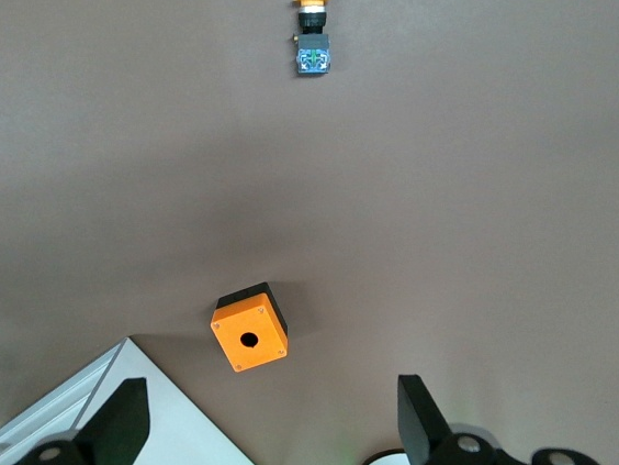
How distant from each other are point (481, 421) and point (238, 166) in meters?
0.529

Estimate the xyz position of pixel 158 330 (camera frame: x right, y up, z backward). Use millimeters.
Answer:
(-207, -134, -579)

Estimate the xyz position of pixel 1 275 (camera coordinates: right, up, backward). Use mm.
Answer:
(-402, -56, -542)

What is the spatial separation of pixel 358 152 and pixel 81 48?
0.329 m

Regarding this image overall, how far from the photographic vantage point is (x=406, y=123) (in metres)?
0.497

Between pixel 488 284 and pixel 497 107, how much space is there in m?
0.230

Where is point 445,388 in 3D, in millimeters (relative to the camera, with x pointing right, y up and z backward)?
(200, -231, -631)

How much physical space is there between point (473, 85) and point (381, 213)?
18.1 centimetres

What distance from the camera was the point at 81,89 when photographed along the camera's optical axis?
0.469m

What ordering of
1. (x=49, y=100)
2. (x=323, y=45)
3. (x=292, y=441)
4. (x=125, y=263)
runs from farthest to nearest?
(x=292, y=441)
(x=125, y=263)
(x=49, y=100)
(x=323, y=45)

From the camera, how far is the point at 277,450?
66.2cm

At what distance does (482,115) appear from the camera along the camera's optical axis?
1.631 feet

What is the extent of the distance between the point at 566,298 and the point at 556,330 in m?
0.051

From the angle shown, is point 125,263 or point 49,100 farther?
point 125,263

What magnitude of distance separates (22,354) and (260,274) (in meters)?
0.359

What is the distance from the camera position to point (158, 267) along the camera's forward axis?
54.8cm

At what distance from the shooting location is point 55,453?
102 millimetres

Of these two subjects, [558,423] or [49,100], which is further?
[558,423]

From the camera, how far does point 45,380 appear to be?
0.599 m

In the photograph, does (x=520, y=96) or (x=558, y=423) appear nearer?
(x=520, y=96)

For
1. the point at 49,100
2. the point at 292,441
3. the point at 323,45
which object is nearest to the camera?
the point at 323,45

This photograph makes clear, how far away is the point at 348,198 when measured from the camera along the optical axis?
52.5cm

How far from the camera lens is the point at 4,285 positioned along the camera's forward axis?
0.547 m
